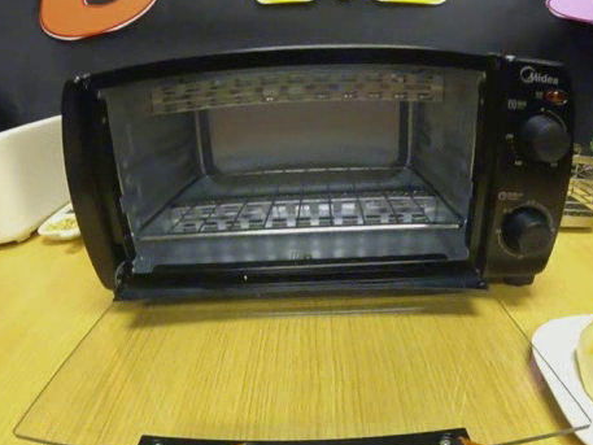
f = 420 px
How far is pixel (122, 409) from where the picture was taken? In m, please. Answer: 0.188 m
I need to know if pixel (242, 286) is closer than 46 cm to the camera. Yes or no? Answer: Yes
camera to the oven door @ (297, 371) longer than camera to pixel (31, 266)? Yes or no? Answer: No
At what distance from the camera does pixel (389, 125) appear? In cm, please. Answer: 43.0 cm
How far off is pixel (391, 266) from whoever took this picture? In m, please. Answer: 0.263 m
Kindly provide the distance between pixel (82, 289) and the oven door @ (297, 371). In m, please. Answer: 0.217 m
